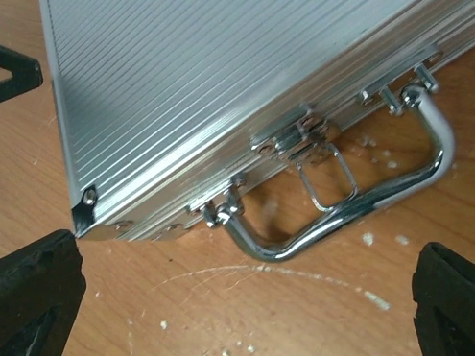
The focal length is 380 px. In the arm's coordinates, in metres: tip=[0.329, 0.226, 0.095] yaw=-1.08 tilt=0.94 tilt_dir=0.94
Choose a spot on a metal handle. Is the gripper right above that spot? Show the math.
Metal handle: at (227, 216)
Going straight down, the gripper lands at: (350, 250)
Gap right in the picture ≈ -0.047 m
Gap up in the picture ≈ 0.015 m
Picture right, in the arm's axes = (cos(yaw), sin(yaw)) = (cos(-1.08), sin(-1.08)) = (0.471, -0.882)
Picture up, in the arm's axes = (-sin(yaw), cos(yaw)) = (0.882, 0.471)
Move = gap right × picture right + gap up × picture up = -0.047 × (0.471, -0.882) + 0.015 × (0.882, 0.471) = (-0.009, 0.049) m
New position = tip + move = (0.329, 0.226) + (-0.009, 0.049) = (0.320, 0.275) m
Distance to move = √((-0.009)² + 0.049²) = 0.050 m
Lined up (within 0.02 m)? 0.050 ≥ 0.02, so no
